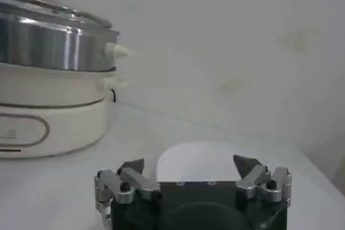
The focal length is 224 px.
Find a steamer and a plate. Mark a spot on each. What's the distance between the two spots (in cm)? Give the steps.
Steamer: pixel (30, 47), depth ~ 30.8 cm
Plate: pixel (192, 158), depth ~ 45.6 cm
Offset in the image plane ~ 29.9 cm
Depth offset = 45.6 - 30.8 = 14.8 cm
Distance = sqrt(offset in the image plane**2 + depth offset**2) = sqrt(29.9**2 + 14.8**2) = 33.4 cm
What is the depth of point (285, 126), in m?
0.69
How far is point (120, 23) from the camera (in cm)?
70.9
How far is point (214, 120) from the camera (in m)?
0.72
